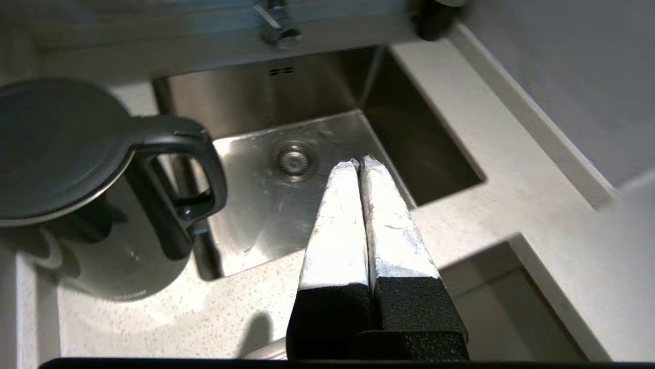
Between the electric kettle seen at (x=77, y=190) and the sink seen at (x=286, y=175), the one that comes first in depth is the electric kettle.
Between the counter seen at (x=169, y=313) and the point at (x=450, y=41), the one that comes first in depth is the counter seen at (x=169, y=313).
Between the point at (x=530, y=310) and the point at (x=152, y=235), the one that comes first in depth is the point at (x=152, y=235).
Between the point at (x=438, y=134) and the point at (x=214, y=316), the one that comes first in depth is the point at (x=214, y=316).
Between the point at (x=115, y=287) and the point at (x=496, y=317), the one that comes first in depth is the point at (x=115, y=287).
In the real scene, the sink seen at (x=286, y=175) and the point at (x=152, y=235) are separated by 478 mm, point to point.
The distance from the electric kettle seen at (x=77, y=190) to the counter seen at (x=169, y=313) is 232 mm.
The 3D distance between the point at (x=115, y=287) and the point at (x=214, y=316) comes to 117 mm.
